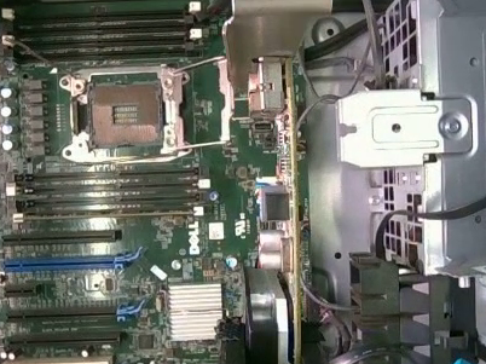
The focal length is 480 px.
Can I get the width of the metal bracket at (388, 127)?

Roughly 48 mm.

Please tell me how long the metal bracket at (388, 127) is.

Probably 87 mm.

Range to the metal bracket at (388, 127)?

Roughly 302 mm.

